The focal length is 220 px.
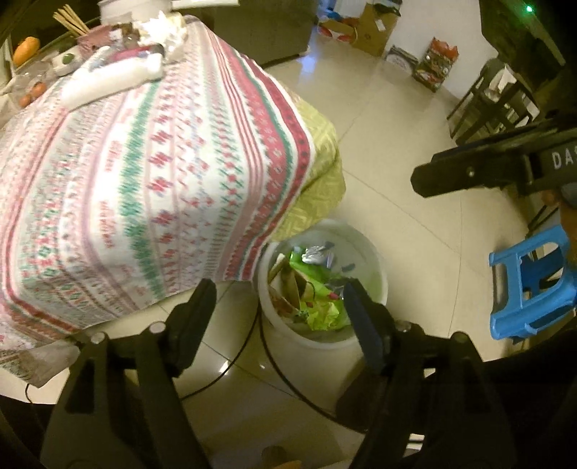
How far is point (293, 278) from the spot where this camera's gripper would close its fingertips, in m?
0.19

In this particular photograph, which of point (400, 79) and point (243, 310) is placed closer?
point (243, 310)

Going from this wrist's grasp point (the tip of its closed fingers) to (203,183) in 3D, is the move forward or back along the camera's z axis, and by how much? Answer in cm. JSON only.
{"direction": "forward", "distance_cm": 2.3}

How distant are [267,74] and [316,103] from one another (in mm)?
669

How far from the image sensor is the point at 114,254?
136 mm

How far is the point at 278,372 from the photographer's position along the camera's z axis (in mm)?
364

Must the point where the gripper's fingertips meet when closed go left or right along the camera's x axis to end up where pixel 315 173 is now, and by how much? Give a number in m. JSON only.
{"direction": "right", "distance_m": 0.037}

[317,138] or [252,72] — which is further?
[252,72]

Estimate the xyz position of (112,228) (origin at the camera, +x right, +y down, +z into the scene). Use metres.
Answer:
(-0.119, 0.002, 0.126)

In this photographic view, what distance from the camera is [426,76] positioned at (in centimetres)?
148.0

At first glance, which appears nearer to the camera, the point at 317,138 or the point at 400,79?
the point at 317,138

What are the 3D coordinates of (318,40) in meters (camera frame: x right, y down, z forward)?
(0.385, -1.798, 1.560)

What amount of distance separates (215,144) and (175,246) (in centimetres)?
9.6

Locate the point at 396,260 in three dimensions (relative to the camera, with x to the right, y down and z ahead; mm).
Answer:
(307, 88, 519)

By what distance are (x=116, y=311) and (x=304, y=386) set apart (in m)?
0.36

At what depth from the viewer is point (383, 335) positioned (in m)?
0.07

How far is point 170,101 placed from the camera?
0.20 metres

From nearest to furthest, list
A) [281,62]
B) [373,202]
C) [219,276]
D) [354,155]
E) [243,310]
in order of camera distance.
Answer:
[219,276] < [243,310] < [373,202] < [354,155] < [281,62]

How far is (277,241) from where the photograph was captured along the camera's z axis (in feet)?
0.94

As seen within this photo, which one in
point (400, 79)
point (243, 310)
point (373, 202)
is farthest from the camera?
point (400, 79)

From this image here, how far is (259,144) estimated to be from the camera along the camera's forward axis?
0.18m

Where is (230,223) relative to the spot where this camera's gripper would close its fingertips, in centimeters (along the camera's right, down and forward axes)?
(-4.3, -3.8, 6.9)

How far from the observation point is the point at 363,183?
629 millimetres

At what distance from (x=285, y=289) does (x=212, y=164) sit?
0.742 feet

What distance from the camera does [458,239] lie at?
606 millimetres

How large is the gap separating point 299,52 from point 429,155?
3.122ft

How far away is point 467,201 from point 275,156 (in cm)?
103.9
